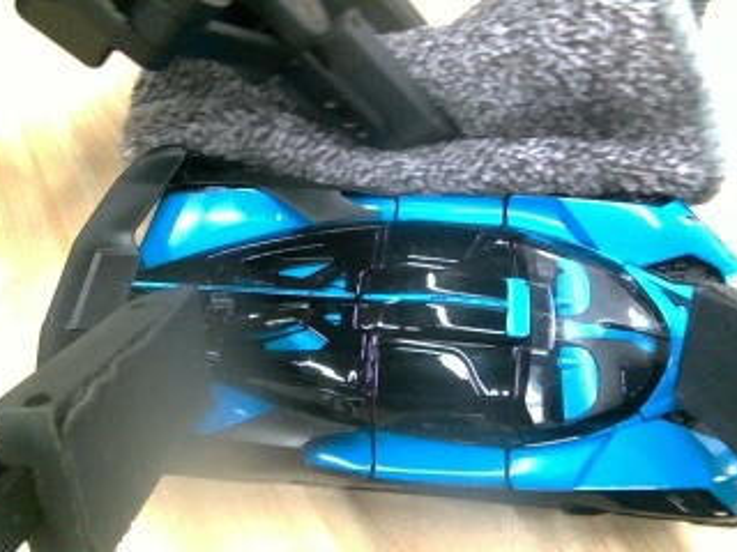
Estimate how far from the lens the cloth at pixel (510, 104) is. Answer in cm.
11.0 centimeters, roughly.
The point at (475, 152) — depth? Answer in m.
0.114 meters, roughly.
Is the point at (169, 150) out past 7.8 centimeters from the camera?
yes
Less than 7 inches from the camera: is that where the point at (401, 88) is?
yes
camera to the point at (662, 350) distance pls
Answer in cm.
The point at (662, 350) sits about 9.5 centimeters away.
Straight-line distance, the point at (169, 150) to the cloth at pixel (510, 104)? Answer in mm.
Best guess: 78 millimeters.
